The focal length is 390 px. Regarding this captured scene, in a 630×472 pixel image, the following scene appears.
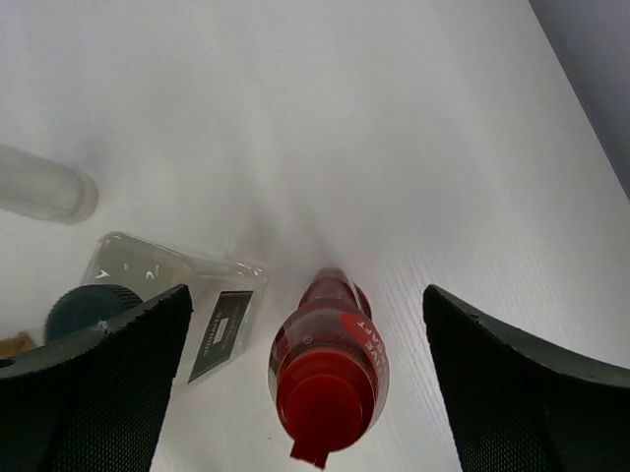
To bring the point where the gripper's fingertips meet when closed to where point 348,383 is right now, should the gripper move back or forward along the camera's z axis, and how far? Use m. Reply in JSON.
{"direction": "back", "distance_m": 0.044}

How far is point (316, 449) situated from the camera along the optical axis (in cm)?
10.3

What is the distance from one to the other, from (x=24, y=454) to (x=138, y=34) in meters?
0.379

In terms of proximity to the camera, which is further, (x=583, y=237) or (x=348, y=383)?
(x=583, y=237)

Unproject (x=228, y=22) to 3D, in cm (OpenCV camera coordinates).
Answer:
(-7.8, -19.6, 34.5)

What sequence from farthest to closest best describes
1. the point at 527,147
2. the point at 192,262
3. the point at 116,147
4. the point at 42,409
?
the point at 116,147
the point at 527,147
the point at 192,262
the point at 42,409

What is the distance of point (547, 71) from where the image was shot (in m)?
0.318

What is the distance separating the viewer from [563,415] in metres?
0.067

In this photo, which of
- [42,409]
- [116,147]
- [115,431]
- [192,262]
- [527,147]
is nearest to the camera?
[42,409]

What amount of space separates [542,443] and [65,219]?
35.8cm

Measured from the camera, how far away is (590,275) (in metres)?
0.295

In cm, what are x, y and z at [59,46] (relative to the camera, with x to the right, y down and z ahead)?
(-23.7, -17.9, 35.4)

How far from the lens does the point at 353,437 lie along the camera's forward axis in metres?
0.102

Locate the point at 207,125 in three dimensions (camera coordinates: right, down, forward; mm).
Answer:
(-93, -99, 333)

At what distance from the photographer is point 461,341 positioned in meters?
0.112

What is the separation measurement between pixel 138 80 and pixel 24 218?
0.158m

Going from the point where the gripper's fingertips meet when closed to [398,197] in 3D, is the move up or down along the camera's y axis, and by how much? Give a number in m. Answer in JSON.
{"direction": "up", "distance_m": 0.054}

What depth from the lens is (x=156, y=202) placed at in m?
0.328

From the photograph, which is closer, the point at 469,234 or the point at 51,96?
the point at 469,234

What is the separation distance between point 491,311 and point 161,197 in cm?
28.5

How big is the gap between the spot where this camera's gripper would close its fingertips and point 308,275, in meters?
0.162

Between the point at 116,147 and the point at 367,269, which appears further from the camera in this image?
the point at 116,147

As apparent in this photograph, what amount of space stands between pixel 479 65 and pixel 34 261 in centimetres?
41.5

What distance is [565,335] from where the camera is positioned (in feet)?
0.954

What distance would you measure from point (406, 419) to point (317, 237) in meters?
0.156

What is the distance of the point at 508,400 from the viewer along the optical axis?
86 mm

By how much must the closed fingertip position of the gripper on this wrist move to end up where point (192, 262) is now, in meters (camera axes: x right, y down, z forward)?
(-0.047, -0.011, 0.012)
